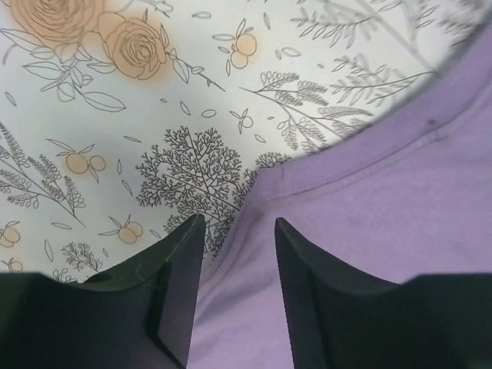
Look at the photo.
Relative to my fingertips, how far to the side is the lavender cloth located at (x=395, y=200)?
That's 9.0cm to the right.

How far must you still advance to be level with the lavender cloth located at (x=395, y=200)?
2.3cm in the pointing direction.

